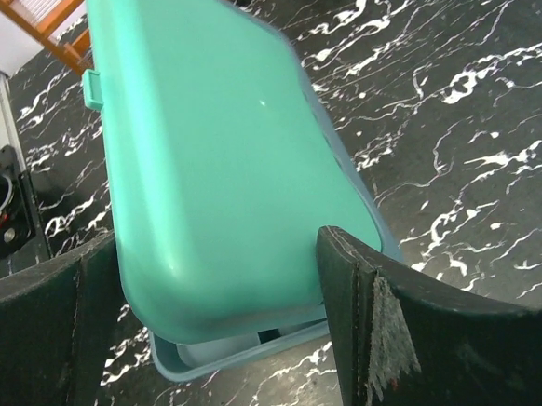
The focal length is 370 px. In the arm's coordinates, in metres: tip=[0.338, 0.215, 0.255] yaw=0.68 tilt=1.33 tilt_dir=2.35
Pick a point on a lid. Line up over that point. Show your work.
Lid: at (216, 150)
Spot straight below the gripper: (224, 231)
Error right in the image ≈ 0.004 m
Error up in the image ≈ 0.027 m
Image right, in the arm's axes = (cos(yaw), sin(yaw)) = (cos(0.68), sin(0.68)) = (0.778, 0.629)
Image up, in the arm's axes = (-sin(yaw), cos(yaw)) = (-0.629, 0.778)
Move = error right · image right + error up · image up = 0.004 · (0.778, 0.629) + 0.027 · (-0.629, 0.778) = (-0.014, 0.024) m
Target = tip + move = (0.338, 0.215) + (-0.014, 0.024) = (0.324, 0.239) m
Distance to move = √((-0.014)² + 0.024²) = 0.028 m
Lined up already (within 0.02 m)? 0.028 ≥ 0.02, so no
